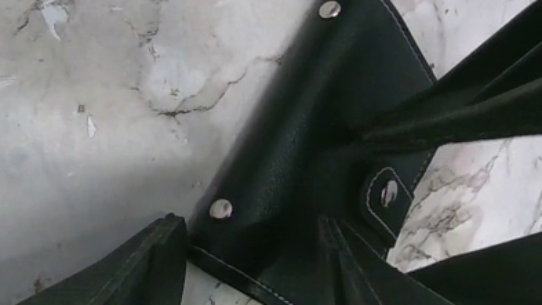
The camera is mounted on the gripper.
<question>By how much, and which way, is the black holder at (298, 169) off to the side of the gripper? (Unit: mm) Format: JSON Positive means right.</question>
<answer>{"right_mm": 15}</answer>
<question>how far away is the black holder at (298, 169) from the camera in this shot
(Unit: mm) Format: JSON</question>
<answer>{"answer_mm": 162}</answer>
